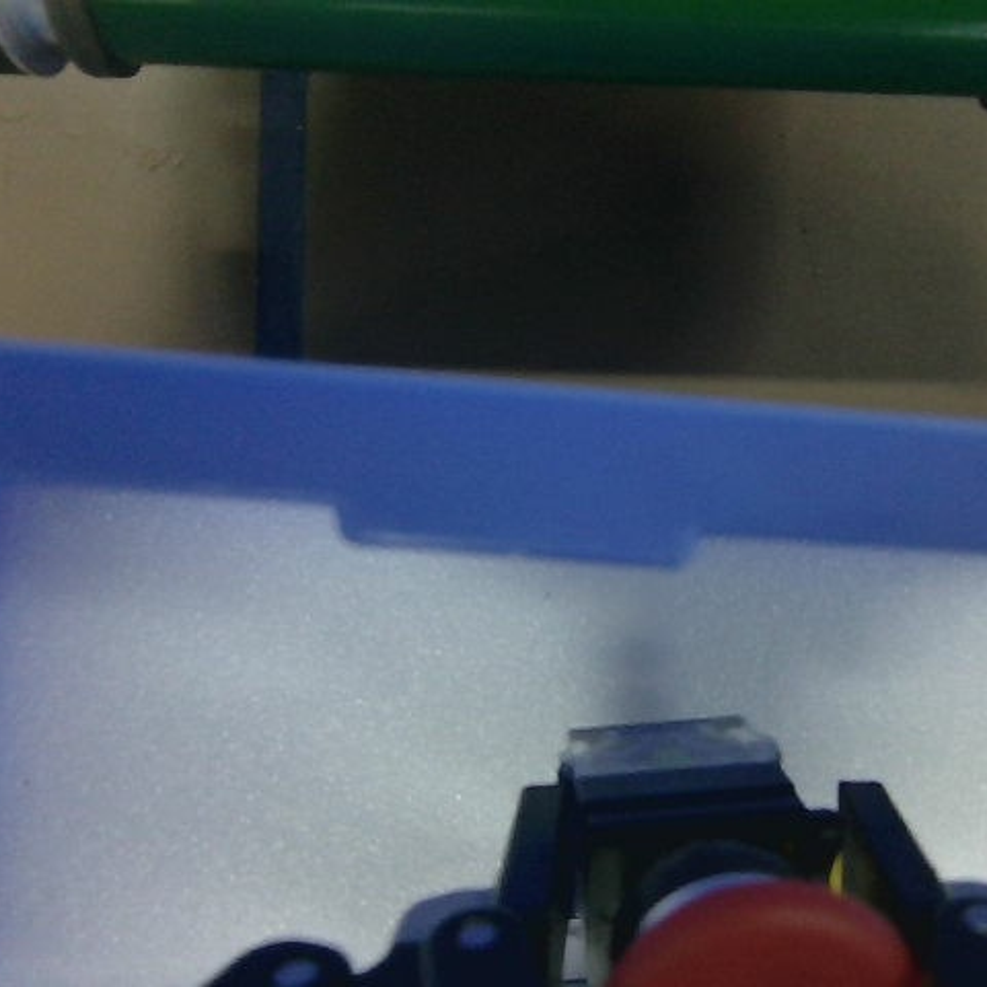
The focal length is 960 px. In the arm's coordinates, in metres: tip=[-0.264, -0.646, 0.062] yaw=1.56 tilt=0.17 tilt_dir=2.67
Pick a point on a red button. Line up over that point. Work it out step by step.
Red button: pixel (757, 930)
Where the gripper would land: (699, 837)
Gap right in the image ≈ 0.002 m
Gap up in the image ≈ 0.002 m
Image right, in the arm's axes = (cos(yaw), sin(yaw)) = (cos(1.56), sin(1.56)) = (0.011, 1.000)
Image up, in the arm's axes = (-sin(yaw), cos(yaw)) = (-1.000, 0.011)
Move = gap right * image right + gap up * image up = 0.002 * (0.011, 1.000) + 0.002 * (-1.000, 0.011) = (-0.002, 0.002) m
Target = tip + move = (-0.264, -0.646) + (-0.002, 0.002) = (-0.266, -0.644) m
Distance to move = sqrt((-0.002)^2 + 0.002^2) = 0.003 m
Lined up to begin with (within 0.02 m)? 0.003 < 0.02, so yes
